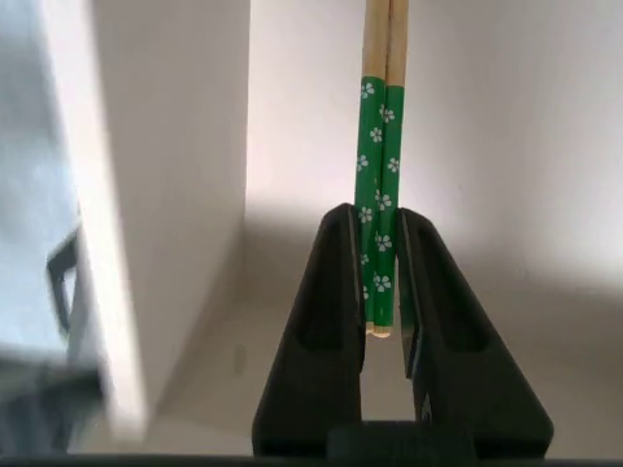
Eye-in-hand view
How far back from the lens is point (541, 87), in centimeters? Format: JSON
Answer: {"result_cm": 24.5}
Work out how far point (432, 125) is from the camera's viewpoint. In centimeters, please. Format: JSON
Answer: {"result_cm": 27.2}
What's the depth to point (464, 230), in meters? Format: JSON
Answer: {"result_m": 0.295}
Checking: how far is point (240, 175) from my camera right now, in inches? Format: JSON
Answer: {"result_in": 12.0}
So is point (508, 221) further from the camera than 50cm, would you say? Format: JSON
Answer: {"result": false}
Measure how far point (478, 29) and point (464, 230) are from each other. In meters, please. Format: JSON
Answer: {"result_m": 0.130}
